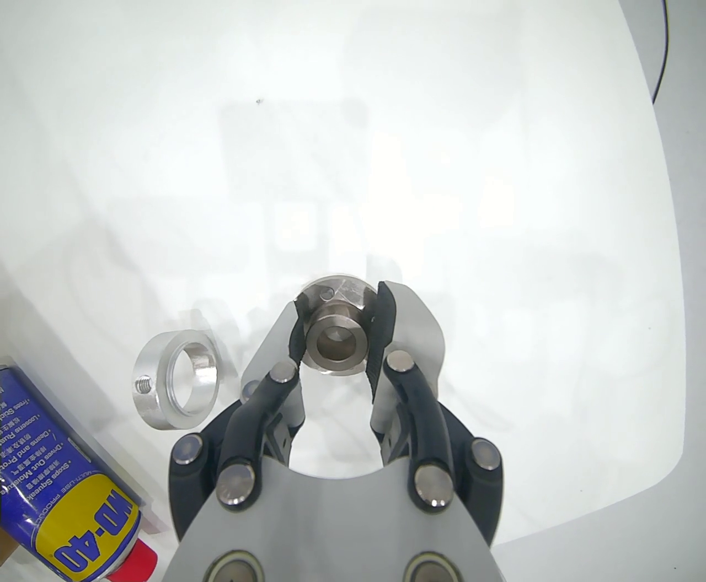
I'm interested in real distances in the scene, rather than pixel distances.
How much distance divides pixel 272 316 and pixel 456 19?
15.8cm

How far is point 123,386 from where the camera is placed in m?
0.163

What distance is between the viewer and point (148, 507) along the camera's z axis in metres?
0.200

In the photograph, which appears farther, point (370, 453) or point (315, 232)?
point (370, 453)

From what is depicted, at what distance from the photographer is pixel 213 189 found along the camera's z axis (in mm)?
124

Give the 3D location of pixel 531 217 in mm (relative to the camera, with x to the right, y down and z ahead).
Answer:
(87, -32, 125)

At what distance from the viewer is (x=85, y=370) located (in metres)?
0.160

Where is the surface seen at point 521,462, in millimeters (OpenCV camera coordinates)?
(115, 119, 173)

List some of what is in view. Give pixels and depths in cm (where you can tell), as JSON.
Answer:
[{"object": "small metal bushing", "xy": [336, 337], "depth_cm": 12.0}, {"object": "spray can", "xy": [67, 496]}, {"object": "silver collar ring", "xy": [176, 381]}]

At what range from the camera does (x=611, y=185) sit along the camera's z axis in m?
0.119

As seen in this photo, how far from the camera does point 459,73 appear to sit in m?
0.107

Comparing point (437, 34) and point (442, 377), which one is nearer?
point (437, 34)

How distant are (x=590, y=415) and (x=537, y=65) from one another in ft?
0.649

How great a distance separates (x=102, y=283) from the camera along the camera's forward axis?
0.141 metres

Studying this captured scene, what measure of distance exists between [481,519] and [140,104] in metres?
0.192

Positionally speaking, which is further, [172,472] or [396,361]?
[396,361]

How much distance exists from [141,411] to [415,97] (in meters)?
0.181

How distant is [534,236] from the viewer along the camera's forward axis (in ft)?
0.418
